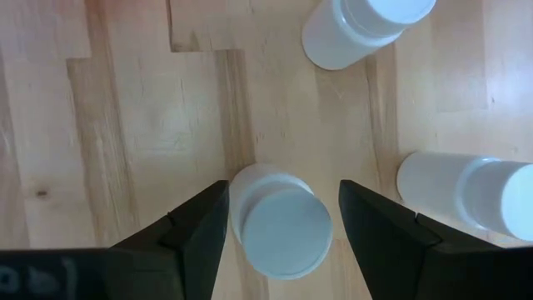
The white pill bottle is approximately 3.3 centimeters in width.
